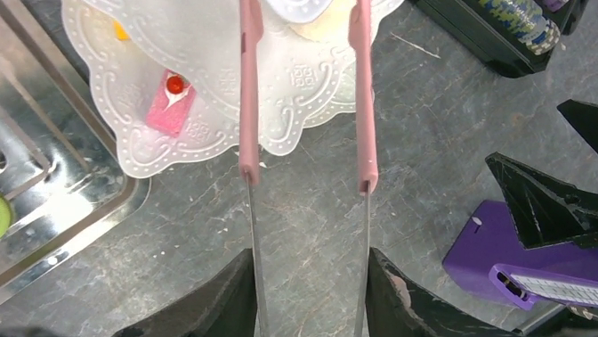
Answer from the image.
[request] What is the remaining forward travel for the fingers to reach the pink cake?
[reply] 18.4 centimetres
[request] What's the left-right separation from the fingertips to the pink cake?
[reply] 10.9 centimetres to the left
